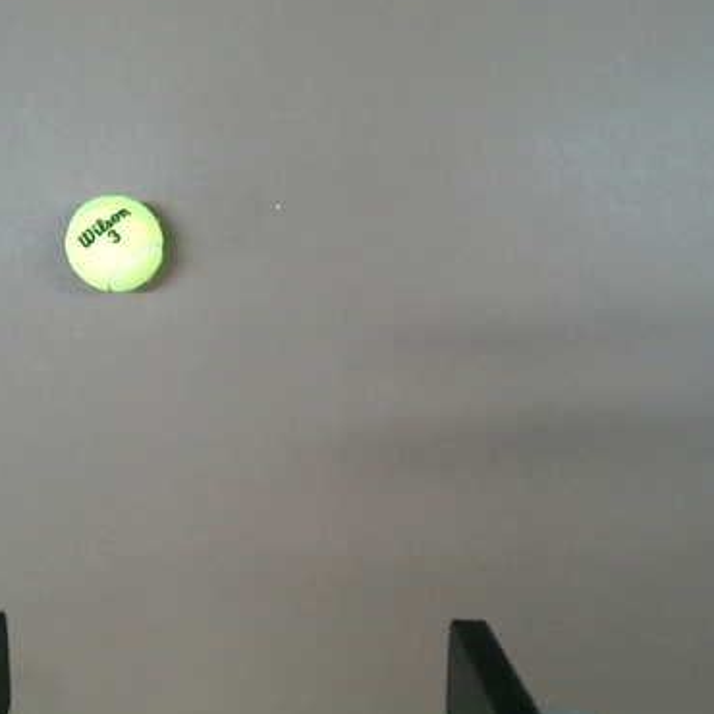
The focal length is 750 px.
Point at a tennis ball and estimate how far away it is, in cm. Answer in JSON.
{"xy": [112, 240], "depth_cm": 51.7}
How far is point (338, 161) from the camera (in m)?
0.56
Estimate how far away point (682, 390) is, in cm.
59.7
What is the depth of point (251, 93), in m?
0.56
